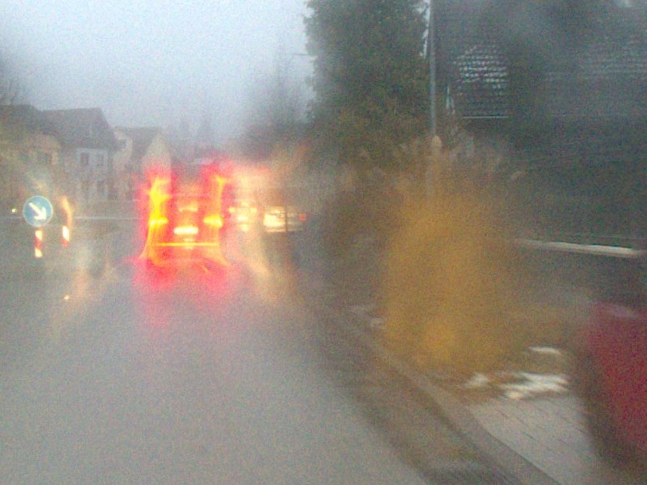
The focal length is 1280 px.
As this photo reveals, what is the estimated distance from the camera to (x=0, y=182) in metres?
25.3

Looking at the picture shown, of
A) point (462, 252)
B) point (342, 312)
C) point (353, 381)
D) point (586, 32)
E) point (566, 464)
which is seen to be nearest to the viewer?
point (566, 464)

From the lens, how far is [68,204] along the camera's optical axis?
84.0 ft

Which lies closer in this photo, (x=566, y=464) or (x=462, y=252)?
(x=566, y=464)

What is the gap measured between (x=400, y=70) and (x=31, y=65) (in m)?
15.0

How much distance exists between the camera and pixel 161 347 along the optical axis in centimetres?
1341

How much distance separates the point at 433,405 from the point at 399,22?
2889 centimetres

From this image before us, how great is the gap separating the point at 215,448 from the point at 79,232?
24587mm

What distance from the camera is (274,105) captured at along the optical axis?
40.4 meters

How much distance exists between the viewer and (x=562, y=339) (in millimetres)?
11379

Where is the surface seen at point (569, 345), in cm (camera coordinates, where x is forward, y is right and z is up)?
(1143, 210, -84)

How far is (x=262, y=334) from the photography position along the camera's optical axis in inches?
592

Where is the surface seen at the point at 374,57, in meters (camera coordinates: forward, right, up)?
(37.72, 1.47, 5.14)

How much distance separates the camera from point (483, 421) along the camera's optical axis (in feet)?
29.4

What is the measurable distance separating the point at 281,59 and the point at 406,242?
27.9 metres

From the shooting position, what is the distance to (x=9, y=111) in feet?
82.9

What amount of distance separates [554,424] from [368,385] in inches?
90.2

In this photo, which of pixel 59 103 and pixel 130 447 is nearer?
pixel 130 447

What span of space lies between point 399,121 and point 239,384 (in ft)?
79.0

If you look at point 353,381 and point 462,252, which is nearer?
point 353,381

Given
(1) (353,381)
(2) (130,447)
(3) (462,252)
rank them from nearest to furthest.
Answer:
(2) (130,447) → (1) (353,381) → (3) (462,252)

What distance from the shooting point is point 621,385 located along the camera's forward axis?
24.0ft

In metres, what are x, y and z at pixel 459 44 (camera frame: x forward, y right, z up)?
(42.00, 4.34, 6.07)
